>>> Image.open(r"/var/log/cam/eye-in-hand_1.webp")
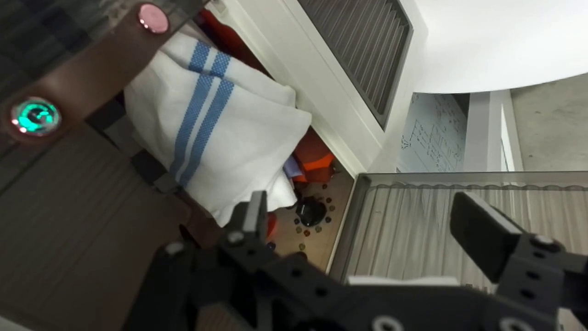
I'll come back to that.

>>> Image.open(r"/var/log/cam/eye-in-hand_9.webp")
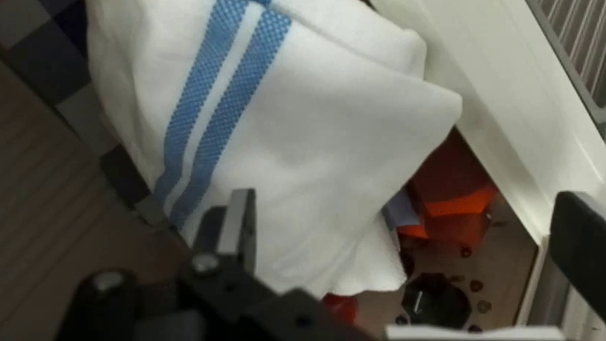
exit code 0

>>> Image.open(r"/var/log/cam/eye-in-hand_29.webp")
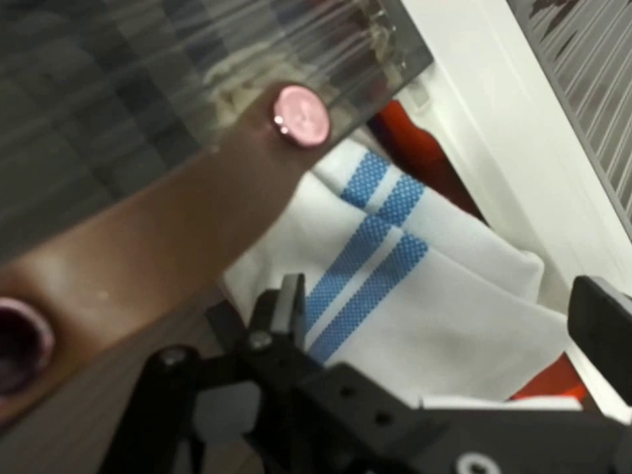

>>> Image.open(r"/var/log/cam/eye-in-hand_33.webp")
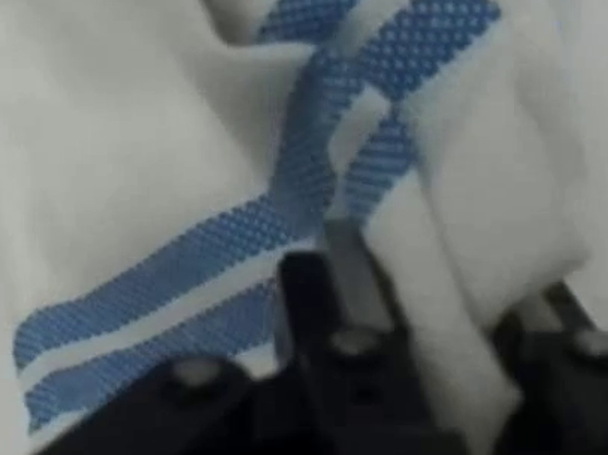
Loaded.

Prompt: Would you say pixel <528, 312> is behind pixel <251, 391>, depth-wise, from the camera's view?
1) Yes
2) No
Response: 1

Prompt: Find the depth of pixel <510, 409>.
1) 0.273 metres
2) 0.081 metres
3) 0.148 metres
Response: 3

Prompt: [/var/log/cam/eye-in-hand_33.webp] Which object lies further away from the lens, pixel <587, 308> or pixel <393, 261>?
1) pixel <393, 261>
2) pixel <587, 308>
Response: 2

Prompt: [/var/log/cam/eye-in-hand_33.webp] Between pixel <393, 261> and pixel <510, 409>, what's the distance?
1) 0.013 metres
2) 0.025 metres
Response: 2

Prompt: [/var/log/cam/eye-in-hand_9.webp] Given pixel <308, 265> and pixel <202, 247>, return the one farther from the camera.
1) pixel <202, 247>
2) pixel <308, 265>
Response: 2

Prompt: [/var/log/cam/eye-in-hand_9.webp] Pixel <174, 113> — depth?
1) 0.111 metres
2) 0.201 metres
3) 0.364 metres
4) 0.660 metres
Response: 2

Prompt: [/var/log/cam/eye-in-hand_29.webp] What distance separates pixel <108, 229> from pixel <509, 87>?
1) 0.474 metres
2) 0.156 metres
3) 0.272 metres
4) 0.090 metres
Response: 2

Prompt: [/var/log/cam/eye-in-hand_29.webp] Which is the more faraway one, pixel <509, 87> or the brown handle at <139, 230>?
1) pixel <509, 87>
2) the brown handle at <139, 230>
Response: 1

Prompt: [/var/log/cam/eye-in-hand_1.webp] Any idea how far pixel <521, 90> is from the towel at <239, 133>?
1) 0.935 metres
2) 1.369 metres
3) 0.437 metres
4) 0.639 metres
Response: 2

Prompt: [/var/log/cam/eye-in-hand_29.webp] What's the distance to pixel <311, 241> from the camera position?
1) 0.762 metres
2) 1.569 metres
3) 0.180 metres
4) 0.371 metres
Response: 3

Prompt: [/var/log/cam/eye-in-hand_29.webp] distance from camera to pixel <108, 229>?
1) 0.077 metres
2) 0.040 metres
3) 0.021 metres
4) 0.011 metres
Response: 1

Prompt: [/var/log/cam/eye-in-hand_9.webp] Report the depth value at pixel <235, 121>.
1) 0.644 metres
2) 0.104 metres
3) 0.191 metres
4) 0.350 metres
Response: 3

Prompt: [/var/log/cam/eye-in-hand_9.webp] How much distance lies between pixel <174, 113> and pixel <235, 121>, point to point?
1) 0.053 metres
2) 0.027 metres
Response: 2

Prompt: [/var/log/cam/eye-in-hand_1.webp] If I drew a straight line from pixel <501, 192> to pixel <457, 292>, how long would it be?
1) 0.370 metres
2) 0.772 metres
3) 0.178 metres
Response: 3

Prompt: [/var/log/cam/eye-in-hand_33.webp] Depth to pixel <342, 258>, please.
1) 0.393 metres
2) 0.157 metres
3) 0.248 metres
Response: 2

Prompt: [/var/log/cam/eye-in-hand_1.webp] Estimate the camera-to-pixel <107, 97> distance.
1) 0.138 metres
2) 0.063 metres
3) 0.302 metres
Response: 1

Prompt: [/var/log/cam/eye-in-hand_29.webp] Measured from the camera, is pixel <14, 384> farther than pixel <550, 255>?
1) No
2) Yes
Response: 1

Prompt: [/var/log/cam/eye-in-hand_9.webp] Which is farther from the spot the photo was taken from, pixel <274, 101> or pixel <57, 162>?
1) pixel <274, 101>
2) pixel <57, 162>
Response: 2

